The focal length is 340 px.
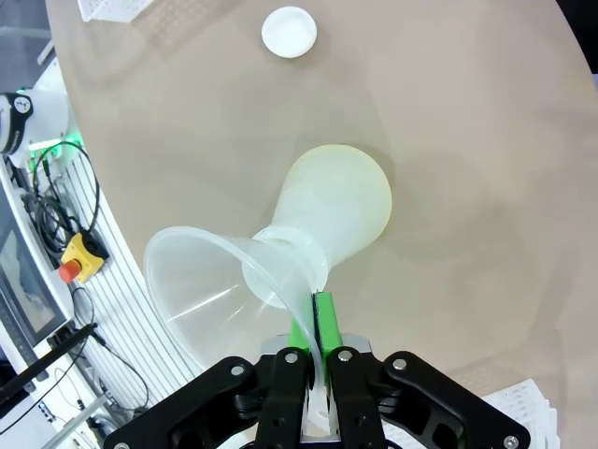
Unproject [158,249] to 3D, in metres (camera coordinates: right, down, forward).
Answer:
(-0.064, 0.009, 0.143)

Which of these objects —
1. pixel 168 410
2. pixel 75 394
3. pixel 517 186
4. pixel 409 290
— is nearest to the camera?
pixel 168 410

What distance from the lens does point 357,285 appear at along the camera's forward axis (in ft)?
1.152

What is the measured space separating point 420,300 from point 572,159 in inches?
8.79

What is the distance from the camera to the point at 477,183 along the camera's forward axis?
29.4 centimetres

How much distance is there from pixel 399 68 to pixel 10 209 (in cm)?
87.8

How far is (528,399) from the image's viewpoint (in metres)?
0.297

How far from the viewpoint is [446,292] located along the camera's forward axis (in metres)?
0.329

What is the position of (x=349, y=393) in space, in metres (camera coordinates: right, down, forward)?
(0.013, 0.045, 0.085)

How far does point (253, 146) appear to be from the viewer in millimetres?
340

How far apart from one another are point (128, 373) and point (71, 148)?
0.540 m

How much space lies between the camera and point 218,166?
0.355 meters

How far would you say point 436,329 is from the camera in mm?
342

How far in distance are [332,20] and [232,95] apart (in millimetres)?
129

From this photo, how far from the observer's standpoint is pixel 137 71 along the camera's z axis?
0.351m

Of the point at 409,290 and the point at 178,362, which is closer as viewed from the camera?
the point at 409,290

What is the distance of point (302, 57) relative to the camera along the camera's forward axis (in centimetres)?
30.4

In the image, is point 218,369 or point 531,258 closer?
point 218,369

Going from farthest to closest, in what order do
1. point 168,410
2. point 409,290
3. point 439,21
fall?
point 409,290
point 439,21
point 168,410

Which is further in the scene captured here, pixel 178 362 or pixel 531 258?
pixel 178 362

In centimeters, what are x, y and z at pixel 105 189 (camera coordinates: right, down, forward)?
(-26.6, -5.5, 40.6)

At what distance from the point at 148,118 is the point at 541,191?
1.452ft

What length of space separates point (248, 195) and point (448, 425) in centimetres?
30.9
